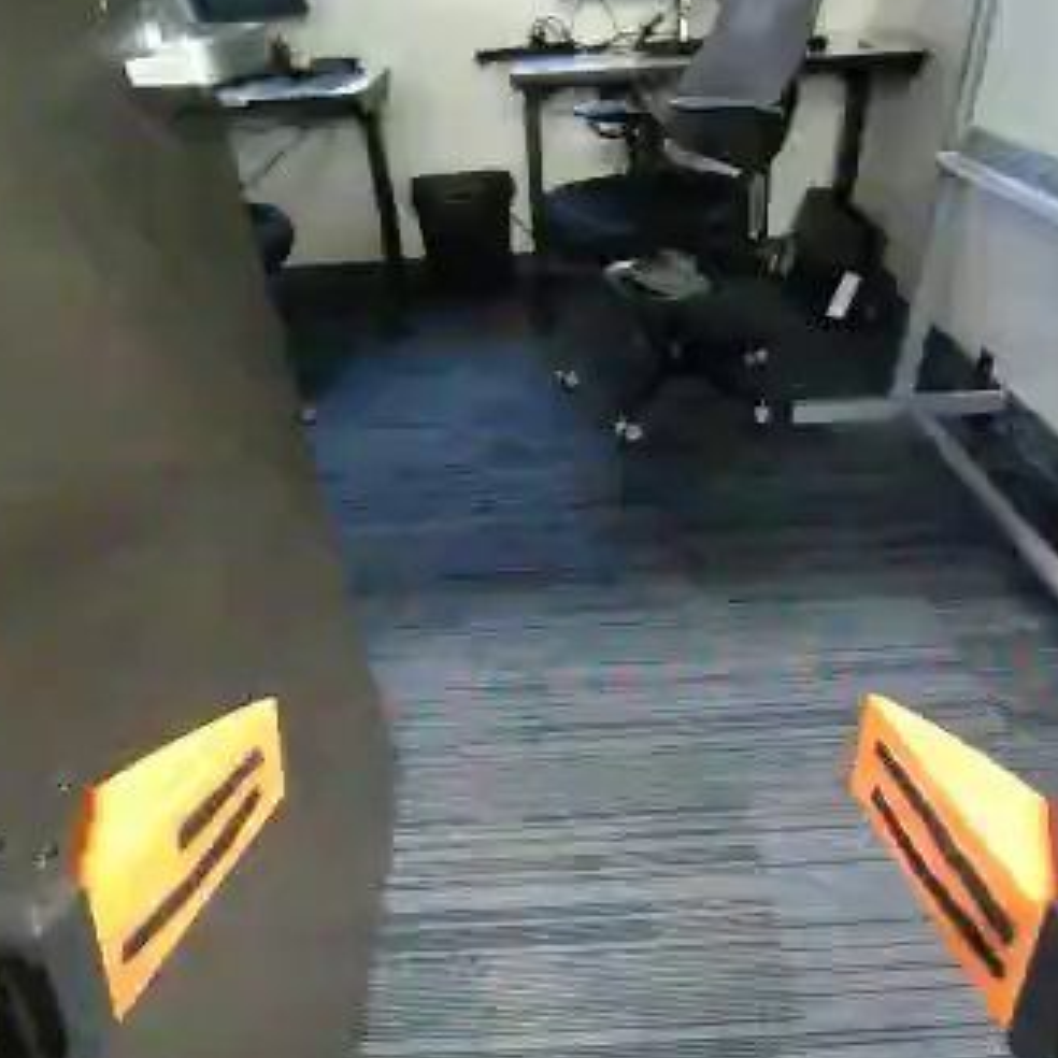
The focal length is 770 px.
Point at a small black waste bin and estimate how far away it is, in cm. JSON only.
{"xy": [462, 208], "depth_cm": 271.2}
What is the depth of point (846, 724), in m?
1.272
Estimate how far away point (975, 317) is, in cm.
208.5
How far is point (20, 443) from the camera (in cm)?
39.9
